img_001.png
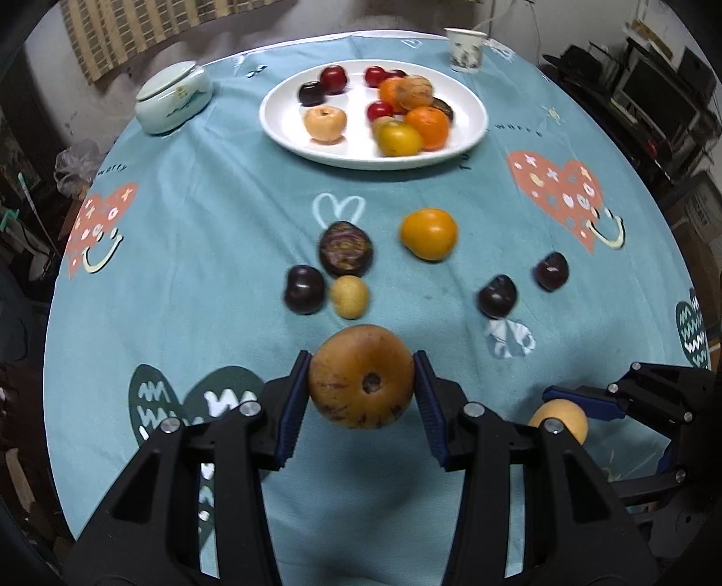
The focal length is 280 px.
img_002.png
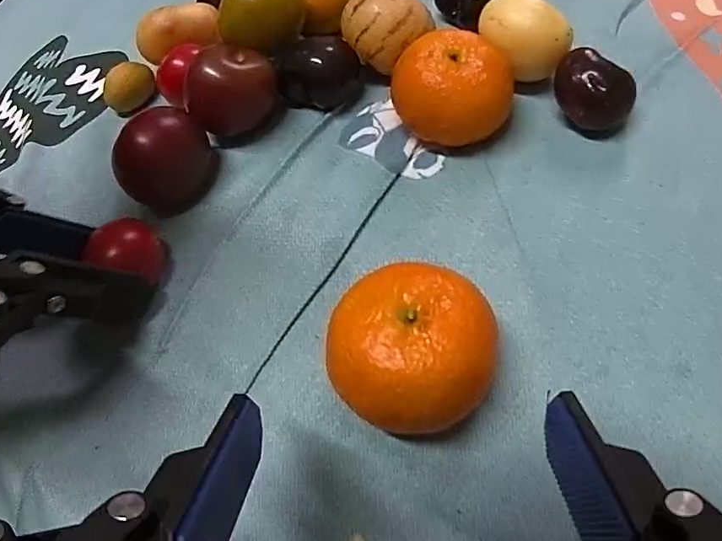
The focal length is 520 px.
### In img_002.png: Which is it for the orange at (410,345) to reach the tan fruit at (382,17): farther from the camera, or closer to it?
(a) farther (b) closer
(a)

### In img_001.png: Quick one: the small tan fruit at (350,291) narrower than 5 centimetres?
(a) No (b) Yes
(b)

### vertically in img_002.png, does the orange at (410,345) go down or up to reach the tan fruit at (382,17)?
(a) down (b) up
(b)

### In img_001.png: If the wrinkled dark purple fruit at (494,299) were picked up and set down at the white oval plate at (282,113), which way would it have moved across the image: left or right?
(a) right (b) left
(b)

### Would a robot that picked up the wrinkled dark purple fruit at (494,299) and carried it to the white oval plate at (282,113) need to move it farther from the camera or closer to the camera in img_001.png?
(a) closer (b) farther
(b)

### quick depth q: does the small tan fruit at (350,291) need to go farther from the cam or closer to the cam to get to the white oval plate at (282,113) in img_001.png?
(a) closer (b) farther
(b)

